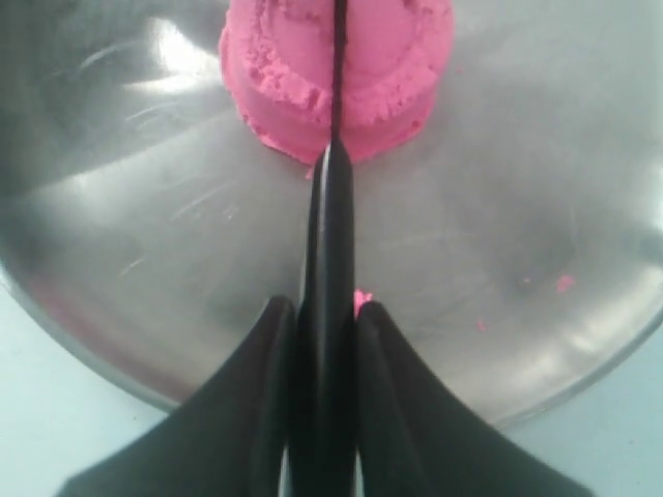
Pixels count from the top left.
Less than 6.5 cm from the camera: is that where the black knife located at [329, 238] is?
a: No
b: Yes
a
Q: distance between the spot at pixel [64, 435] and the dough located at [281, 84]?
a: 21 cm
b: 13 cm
b
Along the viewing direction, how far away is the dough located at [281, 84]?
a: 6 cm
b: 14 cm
b
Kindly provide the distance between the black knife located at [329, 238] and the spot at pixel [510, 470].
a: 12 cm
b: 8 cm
b
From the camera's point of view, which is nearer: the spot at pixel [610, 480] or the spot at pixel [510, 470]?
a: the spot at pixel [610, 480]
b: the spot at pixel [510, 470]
b
